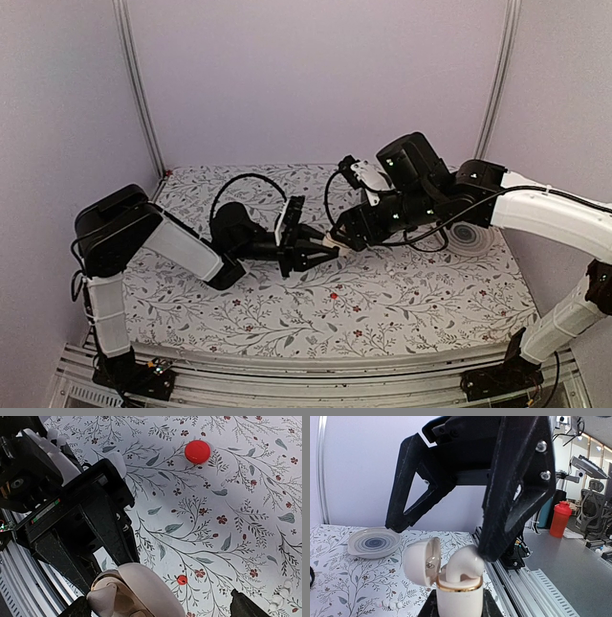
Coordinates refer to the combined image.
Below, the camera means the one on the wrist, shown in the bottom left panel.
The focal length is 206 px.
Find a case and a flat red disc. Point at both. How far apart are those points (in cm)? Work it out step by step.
Case: pixel (145, 599), depth ≈ 9.6 cm
Flat red disc: pixel (197, 452), depth ≈ 36.7 cm
Gap across the image ≈ 16.1 cm
Depth gap = 36.7 − 9.6 = 27.1 cm
Total distance = √(gap across the image² + depth gap²) = √(16.1² + 27.1²) = 31.5 cm
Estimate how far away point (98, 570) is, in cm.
15.8
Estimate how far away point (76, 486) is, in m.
0.148
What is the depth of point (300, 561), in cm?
27.9
